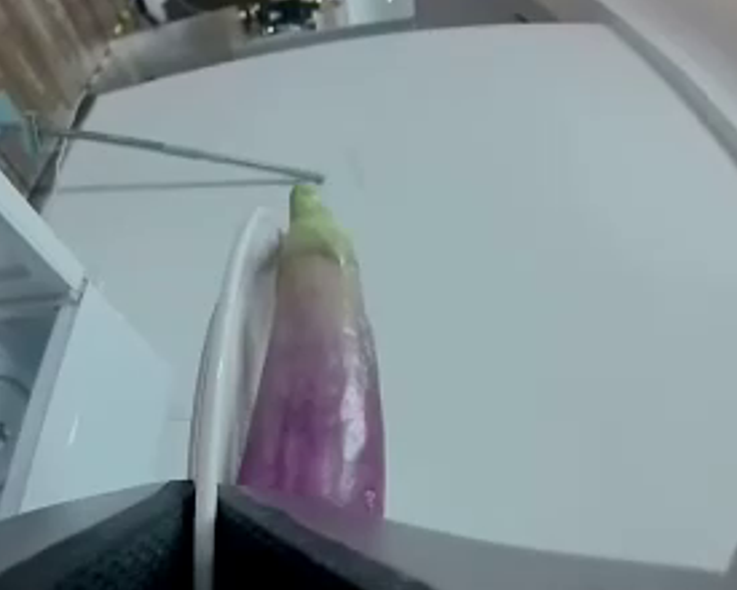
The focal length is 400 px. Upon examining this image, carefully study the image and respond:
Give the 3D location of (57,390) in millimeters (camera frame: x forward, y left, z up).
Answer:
(310, 296, -100)

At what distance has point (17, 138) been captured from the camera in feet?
2.826

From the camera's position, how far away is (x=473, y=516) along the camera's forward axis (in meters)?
0.587

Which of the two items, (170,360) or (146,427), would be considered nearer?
(146,427)

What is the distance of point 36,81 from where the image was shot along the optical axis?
3.184 feet

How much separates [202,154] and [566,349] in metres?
0.858

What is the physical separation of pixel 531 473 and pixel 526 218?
19.72 inches

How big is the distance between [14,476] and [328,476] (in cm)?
35.3

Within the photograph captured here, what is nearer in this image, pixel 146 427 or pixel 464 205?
pixel 146 427

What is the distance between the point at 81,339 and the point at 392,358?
1.634ft

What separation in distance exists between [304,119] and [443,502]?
0.965 meters

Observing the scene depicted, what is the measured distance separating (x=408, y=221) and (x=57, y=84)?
4.510 feet

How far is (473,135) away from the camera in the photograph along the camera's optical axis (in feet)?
3.405

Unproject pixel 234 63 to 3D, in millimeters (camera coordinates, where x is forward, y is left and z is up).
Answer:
(1287, 423, 846)

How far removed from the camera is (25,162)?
3.005ft

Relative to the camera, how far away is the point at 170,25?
2269mm

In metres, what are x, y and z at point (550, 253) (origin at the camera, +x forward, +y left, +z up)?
(0.846, -0.364, 0.079)

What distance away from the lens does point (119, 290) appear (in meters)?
0.744

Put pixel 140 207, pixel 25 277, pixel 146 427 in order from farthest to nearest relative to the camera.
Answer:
pixel 140 207 > pixel 146 427 > pixel 25 277

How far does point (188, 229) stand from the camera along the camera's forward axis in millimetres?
847

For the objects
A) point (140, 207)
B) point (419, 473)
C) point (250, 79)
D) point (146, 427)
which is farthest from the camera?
point (250, 79)

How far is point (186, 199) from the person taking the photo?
2.943ft

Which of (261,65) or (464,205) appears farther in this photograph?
(261,65)
